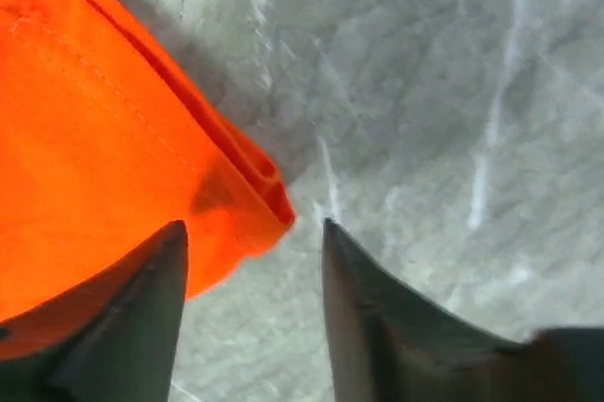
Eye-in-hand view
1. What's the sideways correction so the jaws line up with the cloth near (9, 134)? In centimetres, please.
left: 6.5
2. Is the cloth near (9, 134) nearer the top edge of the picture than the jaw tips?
yes
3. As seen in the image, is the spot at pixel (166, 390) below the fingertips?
yes
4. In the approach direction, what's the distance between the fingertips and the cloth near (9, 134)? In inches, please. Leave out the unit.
0.8
